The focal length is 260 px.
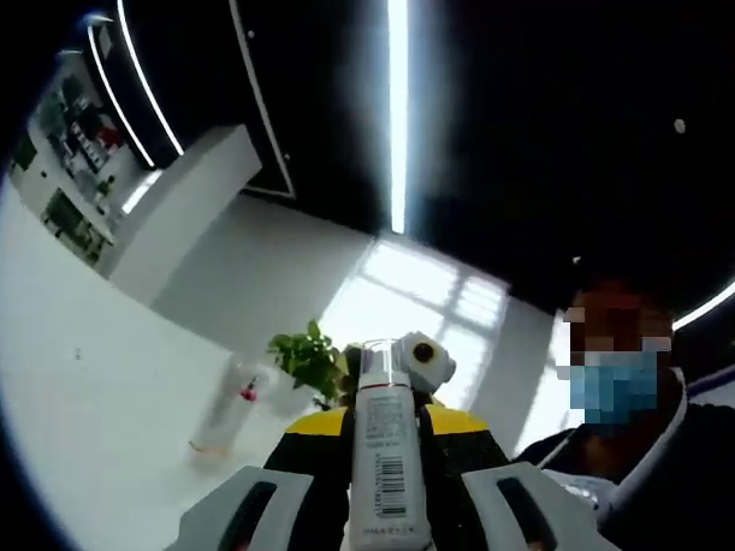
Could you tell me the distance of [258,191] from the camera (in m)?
3.719

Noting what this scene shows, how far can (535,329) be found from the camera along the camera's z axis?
235.0 cm

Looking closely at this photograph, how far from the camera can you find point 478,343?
2.403 meters

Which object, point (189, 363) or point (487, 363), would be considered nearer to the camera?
point (189, 363)

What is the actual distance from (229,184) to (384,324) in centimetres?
241.0

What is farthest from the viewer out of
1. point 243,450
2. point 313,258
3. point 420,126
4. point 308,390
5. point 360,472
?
point 313,258

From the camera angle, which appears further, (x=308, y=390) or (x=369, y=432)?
(x=308, y=390)

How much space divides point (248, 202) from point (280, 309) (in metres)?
2.096

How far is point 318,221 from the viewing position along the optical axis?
3345mm

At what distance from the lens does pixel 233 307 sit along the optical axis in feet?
9.200

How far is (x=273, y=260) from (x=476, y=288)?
2.488 metres

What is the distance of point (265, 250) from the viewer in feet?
10.440

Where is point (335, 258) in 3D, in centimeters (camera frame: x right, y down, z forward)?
(-38.7, -20.9, 302.7)

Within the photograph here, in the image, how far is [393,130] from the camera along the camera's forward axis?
166.6cm

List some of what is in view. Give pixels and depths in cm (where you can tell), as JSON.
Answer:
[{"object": "clear bottle", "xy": [226, 406]}, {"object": "white tabletop", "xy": [95, 409]}, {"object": "potted plant", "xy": [308, 359], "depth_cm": 92.5}, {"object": "white barcoded bottle", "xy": [384, 462], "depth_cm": 7.6}]

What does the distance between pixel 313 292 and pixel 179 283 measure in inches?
88.38

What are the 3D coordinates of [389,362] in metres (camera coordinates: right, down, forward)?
(0.011, 0.047, 0.132)

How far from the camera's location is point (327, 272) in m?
2.937
